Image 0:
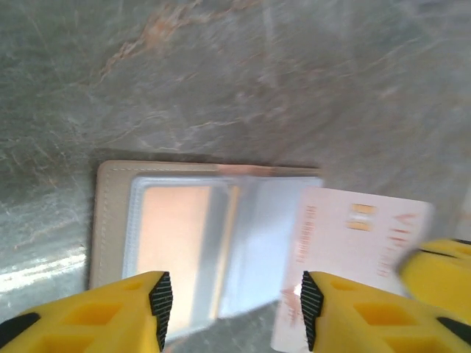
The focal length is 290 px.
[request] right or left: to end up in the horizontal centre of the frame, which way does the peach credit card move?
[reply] Left.
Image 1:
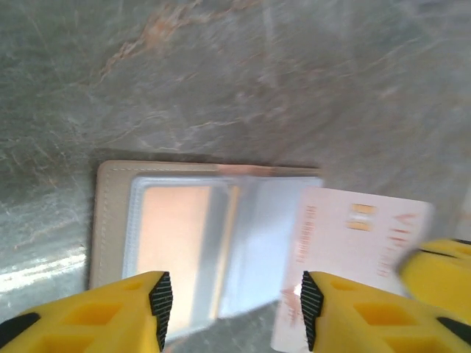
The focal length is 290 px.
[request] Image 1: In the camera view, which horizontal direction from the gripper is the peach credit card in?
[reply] Right.
